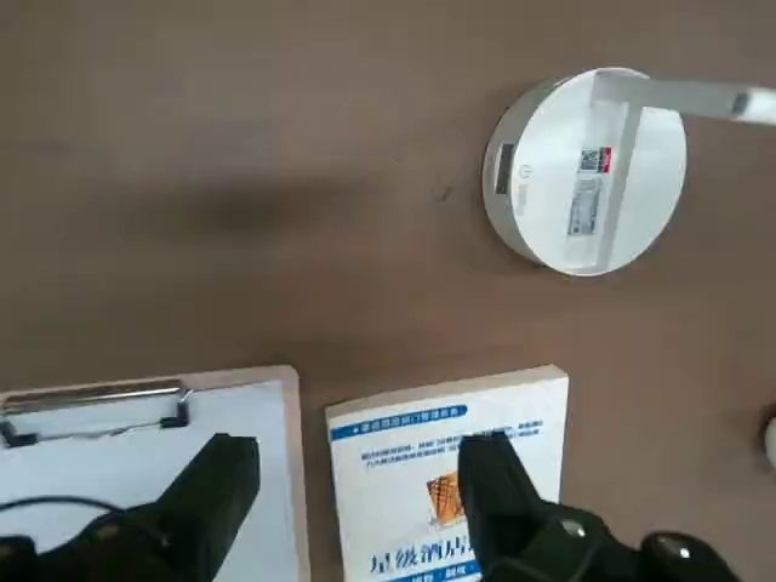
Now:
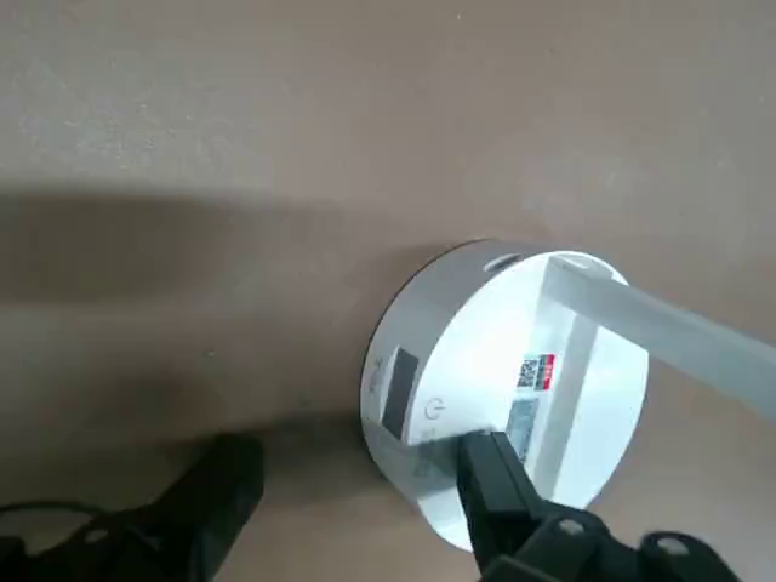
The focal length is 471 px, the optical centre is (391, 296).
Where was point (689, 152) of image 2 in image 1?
out of view
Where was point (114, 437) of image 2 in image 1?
[353, 203]
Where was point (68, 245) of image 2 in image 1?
[327, 97]
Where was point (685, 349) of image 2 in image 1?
[664, 97]
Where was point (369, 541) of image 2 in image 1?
[493, 284]
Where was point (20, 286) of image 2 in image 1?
[309, 120]
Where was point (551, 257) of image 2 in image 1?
[596, 73]
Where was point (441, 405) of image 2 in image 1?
[529, 170]
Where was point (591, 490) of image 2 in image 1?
[643, 245]
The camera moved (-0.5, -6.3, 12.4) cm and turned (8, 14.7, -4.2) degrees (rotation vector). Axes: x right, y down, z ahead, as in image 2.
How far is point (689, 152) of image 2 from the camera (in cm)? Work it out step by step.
Same point in image 1: out of view, so can't triangulate
Estimated depth ≈ 24.1 cm
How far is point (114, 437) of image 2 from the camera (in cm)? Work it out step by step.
Same point in image 1: (353, 203)
Lens distortion: small
Without the rotation = (353, 203) rotated by (-8, -14.7, 4.2) degrees = (233, 260)
Parallax in y = 260 - 437 = -177 px
Pixels from centre = 260 - 296 = -36 px
Depth = (focal length · move down - pixels from centre · move ahead) / parallax = (471 · (-6.3) - (-36) · 12.4) / (-177) = (-2967.3 - (-446.4)) / (-177) = -2520.9 / (-177) = 14.2 cm
